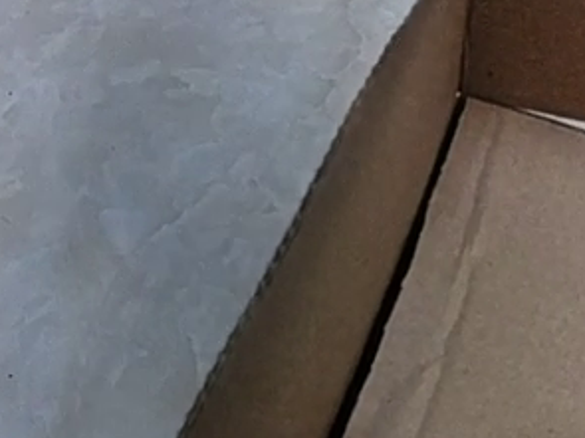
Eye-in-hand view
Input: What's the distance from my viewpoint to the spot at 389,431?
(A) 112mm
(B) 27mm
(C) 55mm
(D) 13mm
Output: (A)
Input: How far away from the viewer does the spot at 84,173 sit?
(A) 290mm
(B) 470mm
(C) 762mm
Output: (A)
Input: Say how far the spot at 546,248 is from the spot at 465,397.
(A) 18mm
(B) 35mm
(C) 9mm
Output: (B)
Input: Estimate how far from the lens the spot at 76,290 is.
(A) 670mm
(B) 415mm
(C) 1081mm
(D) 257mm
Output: (D)
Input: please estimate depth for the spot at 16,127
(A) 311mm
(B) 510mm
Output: (A)
